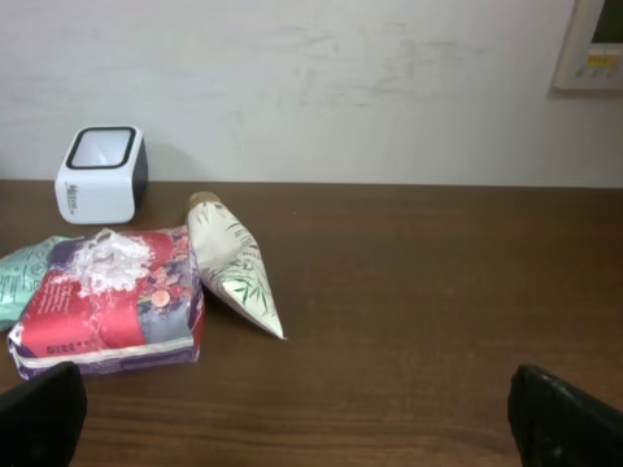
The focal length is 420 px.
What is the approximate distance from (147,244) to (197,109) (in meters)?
0.29

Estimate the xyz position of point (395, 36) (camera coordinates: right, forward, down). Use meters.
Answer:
(0.106, 0.537, -0.250)

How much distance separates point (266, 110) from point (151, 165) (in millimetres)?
193

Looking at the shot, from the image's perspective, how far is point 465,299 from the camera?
39.9 centimetres

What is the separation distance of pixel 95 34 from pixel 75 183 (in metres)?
0.21

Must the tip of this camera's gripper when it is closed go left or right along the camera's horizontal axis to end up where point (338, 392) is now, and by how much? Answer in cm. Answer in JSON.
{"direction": "right", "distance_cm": 2.3}

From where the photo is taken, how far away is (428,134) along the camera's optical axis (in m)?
0.60

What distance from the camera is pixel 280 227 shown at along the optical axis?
0.51 meters

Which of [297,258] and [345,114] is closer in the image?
[297,258]

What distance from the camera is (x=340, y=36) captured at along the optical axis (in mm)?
536

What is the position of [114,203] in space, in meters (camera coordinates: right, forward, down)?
(-0.236, 0.493, -0.037)

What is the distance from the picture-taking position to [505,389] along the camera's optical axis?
12.10 inches

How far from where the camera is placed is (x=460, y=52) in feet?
1.80

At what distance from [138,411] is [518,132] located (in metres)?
0.58

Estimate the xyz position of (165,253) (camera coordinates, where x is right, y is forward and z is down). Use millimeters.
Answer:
(-122, 346, 17)

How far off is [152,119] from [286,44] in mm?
214

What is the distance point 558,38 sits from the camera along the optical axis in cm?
54.4

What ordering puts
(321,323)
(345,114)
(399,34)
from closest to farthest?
(321,323) → (399,34) → (345,114)

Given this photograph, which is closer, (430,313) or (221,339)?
(221,339)

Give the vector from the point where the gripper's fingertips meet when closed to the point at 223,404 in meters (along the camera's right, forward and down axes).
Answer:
(-0.056, 0.192, 0.083)

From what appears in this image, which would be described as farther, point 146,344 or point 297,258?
point 297,258

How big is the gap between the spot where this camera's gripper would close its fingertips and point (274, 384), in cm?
22.2

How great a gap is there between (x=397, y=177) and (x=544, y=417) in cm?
56.9

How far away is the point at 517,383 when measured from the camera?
0.310 ft

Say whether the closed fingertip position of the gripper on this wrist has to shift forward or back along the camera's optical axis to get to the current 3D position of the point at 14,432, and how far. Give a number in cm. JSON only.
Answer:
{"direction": "back", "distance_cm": 2.4}

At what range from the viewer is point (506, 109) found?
58.7 cm

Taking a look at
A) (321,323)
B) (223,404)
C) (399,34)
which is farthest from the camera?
(399,34)
